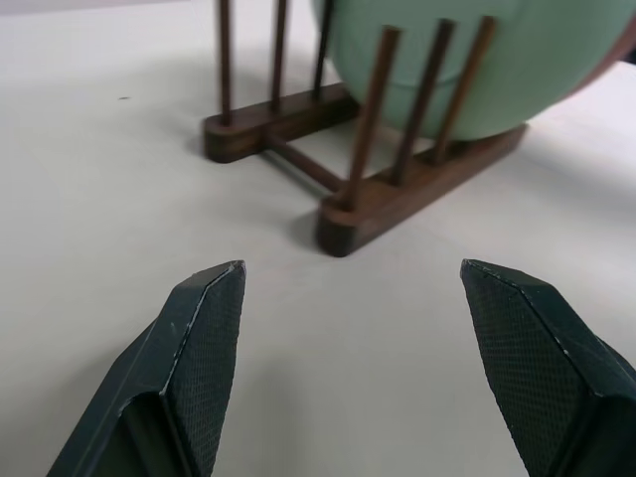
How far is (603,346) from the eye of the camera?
0.06 m

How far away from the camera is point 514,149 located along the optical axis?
0.970ft

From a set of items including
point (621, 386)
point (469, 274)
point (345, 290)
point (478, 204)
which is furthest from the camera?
point (478, 204)

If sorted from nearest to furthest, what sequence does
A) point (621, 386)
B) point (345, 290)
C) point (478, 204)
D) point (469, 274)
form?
point (621, 386)
point (469, 274)
point (345, 290)
point (478, 204)

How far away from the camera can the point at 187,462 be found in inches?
2.52

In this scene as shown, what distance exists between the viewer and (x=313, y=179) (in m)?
0.22

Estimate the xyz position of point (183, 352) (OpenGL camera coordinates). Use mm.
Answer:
(-22, -18, -64)

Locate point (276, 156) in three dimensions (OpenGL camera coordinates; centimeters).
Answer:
(-2.6, 5.2, -24.3)

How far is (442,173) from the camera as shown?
0.23 meters

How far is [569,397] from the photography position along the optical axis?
0.203 ft

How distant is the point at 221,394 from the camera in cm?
8.0

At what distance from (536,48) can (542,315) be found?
164 millimetres

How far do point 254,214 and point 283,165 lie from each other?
0.165 feet

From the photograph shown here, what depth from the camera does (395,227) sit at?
209 millimetres

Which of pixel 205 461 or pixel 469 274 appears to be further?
pixel 469 274

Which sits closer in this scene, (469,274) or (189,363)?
(189,363)

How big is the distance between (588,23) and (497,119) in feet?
0.19

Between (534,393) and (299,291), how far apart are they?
106mm

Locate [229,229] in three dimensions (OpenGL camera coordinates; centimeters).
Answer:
(-4.3, 0.5, -18.8)

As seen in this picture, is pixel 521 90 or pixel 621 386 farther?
pixel 521 90

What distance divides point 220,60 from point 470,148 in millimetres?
161

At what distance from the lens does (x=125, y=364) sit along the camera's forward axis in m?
0.06

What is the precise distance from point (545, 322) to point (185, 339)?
6.2 centimetres
